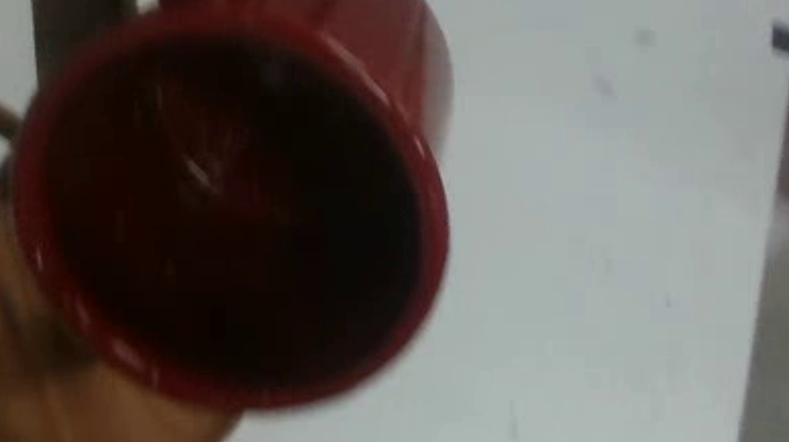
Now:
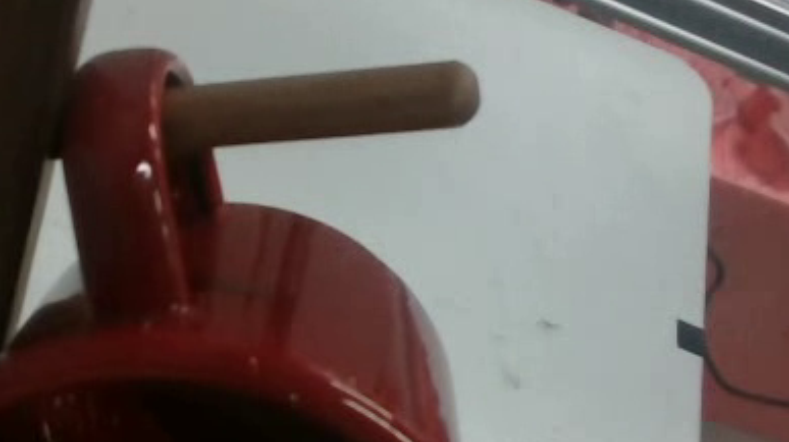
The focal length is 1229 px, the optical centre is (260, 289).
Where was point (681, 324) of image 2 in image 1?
[776, 24]
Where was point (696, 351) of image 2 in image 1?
[787, 49]
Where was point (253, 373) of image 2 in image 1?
[252, 29]
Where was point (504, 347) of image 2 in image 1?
[600, 58]
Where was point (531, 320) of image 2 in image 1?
[627, 32]
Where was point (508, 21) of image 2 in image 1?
out of view
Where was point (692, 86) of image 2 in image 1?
out of view
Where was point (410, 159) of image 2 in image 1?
out of view
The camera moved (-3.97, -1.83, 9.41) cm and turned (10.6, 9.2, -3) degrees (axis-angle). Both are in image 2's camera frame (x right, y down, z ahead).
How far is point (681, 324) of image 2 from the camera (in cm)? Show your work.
In image 1: (776, 24)
Lens distortion: small
With the camera's turn undone = (776, 24) rotated by (-10.6, -9.2, 3) degrees = (555, 284)
Parallax in x = 555 - 681 = -126 px
Pixels from centre = 555 - 260 = 295 px
Depth = (focal length * move right - pixels from centre * move ahead) / parallax = (1229 * (-3.97) - 295 * 9.41) / (-126) = (-4879.13 - 2775.95) / (-126) = -7655.08 / (-126) = 60.8 cm
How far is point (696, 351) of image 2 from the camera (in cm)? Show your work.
In image 1: (787, 49)
Lens distortion: small
With the camera's turn undone = (787, 49) rotated by (-10.6, -9.2, 3) degrees = (565, 307)
Parallax in x = 565 - 696 = -131 px
Pixels from centre = 565 - 260 = 305 px
Depth = (focal length * move right - pixels from centre * move ahead) / parallax = (1229 * (-3.97) - 305 * 9.41) / (-131) = (-4879.13 - 2870.05) / (-131) = -7749.18 / (-131) = 59.2 cm
